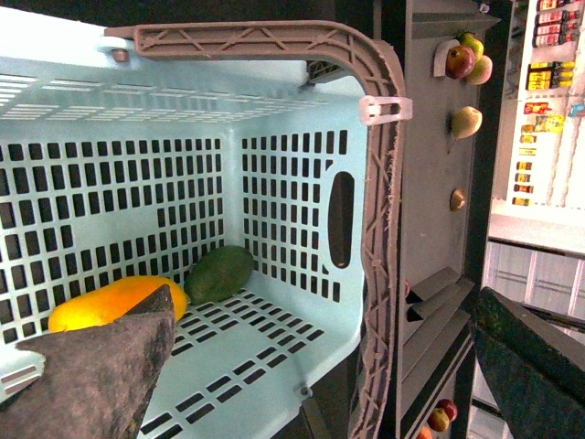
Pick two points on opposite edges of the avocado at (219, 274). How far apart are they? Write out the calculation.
True size ≈ 5.9 cm
Opposite edges: (208, 252), (230, 296)
Apparent size = √((230 − 208)² + (296 − 252)²) = 49 px
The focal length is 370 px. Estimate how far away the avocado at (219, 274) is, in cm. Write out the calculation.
Depth = focal length × true size / apparent size = 370 × 5.9 / 49 = 44.6 cm
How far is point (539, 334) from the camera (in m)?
0.078
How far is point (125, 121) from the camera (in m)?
0.357
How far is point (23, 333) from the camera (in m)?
0.319
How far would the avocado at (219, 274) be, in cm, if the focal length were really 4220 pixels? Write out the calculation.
Depth = focal length × true size / apparent size = 4220 × 5.9 / 49 = 508.1 cm
